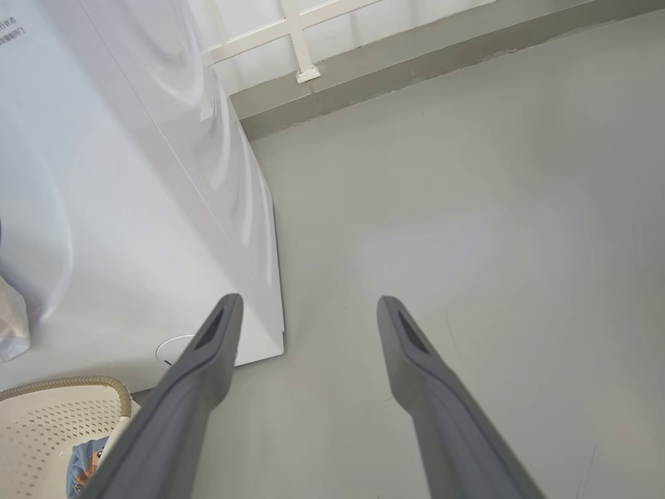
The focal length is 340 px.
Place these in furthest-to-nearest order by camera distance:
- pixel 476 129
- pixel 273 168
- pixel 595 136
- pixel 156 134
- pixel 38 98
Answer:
pixel 273 168
pixel 476 129
pixel 595 136
pixel 156 134
pixel 38 98

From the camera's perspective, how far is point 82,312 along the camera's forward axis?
13.28 inches

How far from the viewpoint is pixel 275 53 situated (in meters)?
0.954

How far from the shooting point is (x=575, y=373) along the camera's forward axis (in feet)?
1.258

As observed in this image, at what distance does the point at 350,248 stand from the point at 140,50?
16.16 inches

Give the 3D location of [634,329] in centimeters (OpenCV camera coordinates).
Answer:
(33.2, 8.8, 39.8)

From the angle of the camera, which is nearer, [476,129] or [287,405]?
[287,405]

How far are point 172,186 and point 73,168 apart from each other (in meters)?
0.070

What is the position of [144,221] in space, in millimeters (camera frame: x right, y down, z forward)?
(-159, -24, 275)

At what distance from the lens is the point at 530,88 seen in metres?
0.780

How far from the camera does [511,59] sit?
0.894 m

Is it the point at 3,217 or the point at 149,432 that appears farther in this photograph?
the point at 3,217

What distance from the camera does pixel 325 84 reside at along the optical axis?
36.39 inches

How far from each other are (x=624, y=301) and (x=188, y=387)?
51.2cm

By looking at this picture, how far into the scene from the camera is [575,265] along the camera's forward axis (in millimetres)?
468

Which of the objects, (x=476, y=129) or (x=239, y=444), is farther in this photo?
(x=476, y=129)

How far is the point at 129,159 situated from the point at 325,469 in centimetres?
36.7

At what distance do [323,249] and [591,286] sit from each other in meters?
0.372

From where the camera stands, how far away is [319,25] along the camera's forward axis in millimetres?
983

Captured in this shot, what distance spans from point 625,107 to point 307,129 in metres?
0.667

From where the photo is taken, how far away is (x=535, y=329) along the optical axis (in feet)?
1.398

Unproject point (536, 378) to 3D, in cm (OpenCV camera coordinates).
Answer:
(22.0, 14.0, 38.9)

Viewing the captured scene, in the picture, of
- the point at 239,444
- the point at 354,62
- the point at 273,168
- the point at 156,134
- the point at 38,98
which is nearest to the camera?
the point at 38,98
